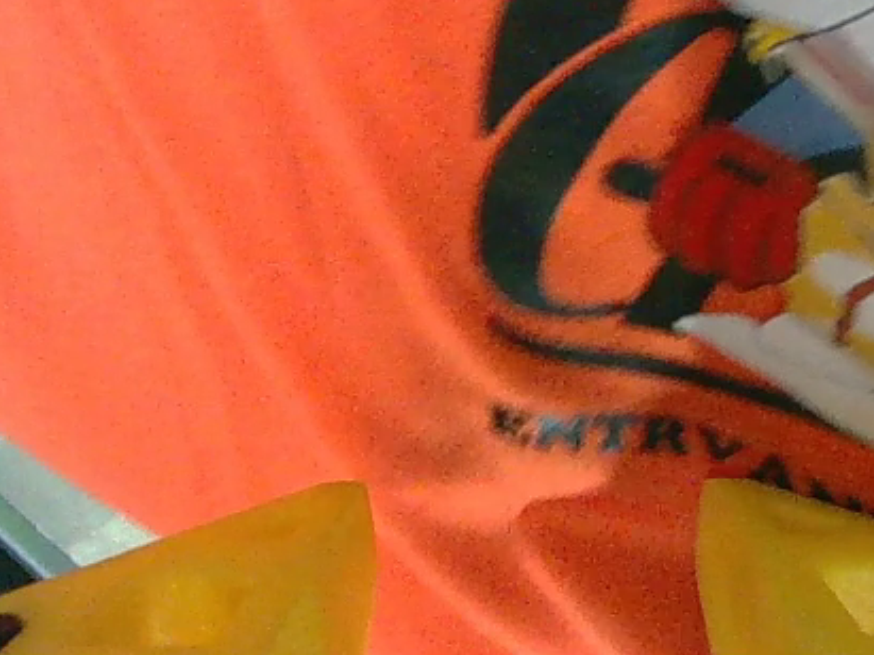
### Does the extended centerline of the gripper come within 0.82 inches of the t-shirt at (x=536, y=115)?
No

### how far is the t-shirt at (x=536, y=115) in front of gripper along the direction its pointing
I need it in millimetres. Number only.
14

